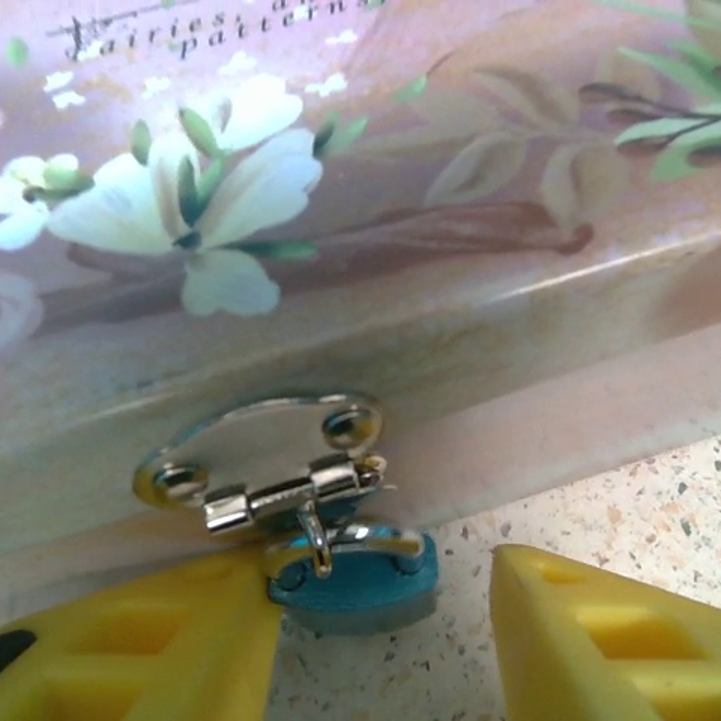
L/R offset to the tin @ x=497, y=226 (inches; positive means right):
0.5
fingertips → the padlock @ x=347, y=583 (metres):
0.006
